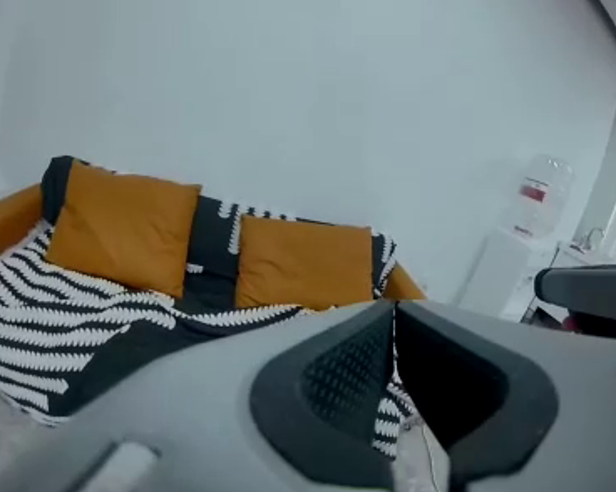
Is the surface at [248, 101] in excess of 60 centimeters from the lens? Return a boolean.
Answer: True
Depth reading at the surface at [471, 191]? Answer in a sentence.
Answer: The surface at [471, 191] appears at a camera distance of 111.3 centimeters.
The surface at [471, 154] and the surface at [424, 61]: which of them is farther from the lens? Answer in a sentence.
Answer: For the surface at [471, 154] versus the surface at [424, 61], the deeper object is the surface at [471, 154].
